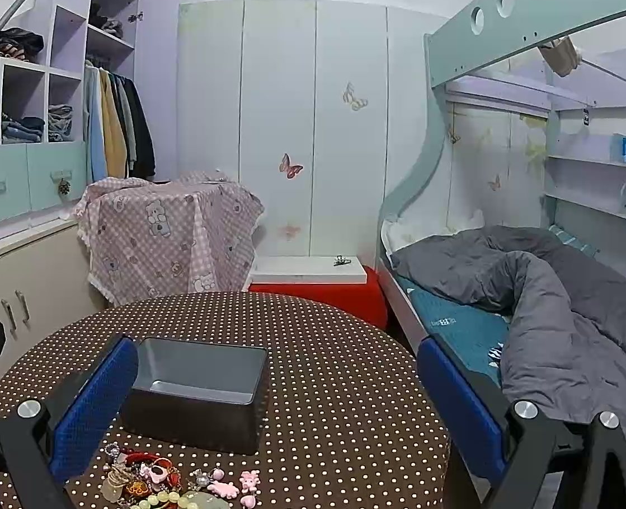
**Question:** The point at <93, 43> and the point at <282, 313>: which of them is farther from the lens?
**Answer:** point at <93, 43>

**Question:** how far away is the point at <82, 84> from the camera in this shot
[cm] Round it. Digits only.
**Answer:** 104

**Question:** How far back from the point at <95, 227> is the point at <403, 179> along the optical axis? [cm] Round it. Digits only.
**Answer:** 72

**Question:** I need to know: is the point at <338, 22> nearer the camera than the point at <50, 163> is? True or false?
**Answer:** False

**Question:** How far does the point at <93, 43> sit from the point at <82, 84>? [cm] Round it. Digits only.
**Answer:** 33

